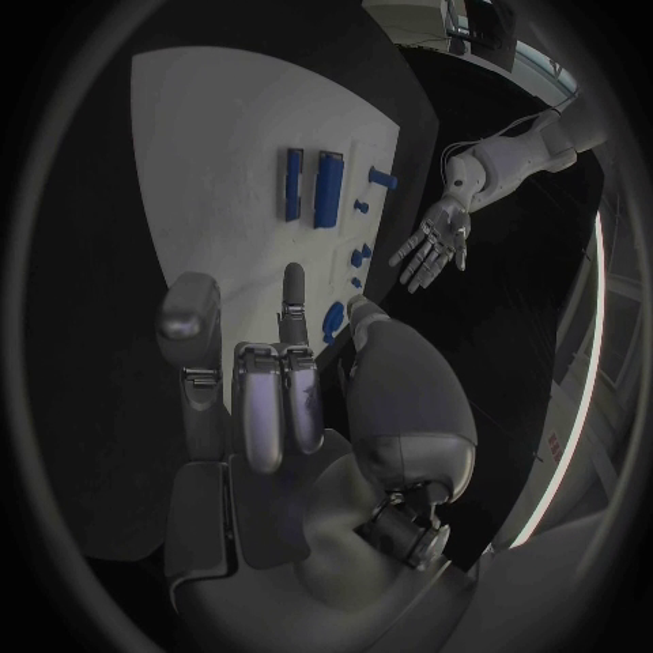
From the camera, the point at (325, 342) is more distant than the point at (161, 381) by 28.1 cm.
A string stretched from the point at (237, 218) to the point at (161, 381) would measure 16.4 cm.
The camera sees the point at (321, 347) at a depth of 44.2 cm.
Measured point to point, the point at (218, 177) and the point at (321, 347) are 36.4 cm apart.
